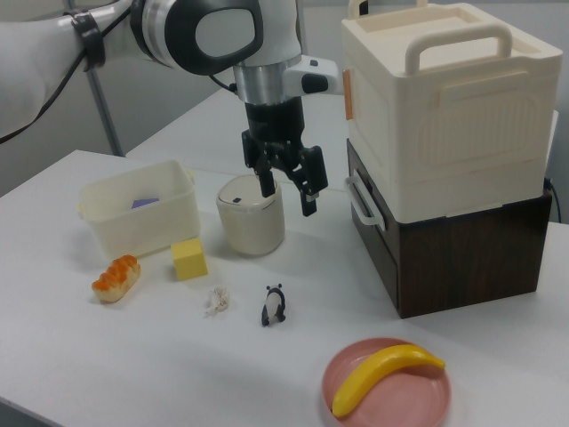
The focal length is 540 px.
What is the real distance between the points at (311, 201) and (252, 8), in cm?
26.4
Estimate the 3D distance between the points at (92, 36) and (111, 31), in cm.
2.4
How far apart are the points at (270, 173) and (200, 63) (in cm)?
25.5
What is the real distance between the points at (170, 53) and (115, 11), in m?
0.11
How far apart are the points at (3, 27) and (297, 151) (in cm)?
35.7
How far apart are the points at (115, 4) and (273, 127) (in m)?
0.23
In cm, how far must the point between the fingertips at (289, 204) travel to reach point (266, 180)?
5.1
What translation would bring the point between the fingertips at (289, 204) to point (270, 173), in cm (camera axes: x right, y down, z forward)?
-2.8, -4.5, 1.5
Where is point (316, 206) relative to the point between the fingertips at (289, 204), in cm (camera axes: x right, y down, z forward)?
3.6, 0.4, -4.3
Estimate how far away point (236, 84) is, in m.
0.68
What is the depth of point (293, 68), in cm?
64.3
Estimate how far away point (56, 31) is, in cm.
58.2
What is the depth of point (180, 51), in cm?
56.5
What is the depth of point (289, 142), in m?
0.70
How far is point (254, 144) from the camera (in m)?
0.78
